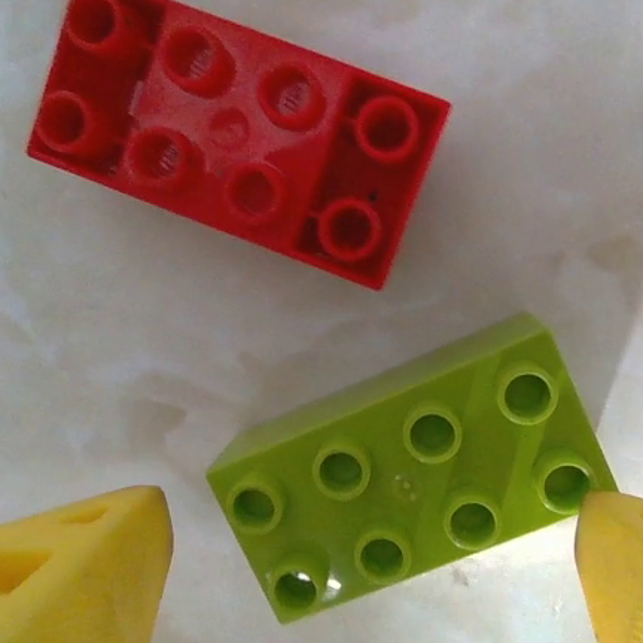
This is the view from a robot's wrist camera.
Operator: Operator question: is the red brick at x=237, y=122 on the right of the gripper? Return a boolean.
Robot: false
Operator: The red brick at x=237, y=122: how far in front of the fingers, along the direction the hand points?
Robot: 25 millimetres
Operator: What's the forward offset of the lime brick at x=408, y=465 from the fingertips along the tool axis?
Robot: 8 millimetres
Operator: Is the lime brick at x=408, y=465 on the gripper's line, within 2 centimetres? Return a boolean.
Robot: true
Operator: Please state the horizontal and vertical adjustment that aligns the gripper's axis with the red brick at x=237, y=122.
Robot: left by 21 millimetres, up by 58 millimetres
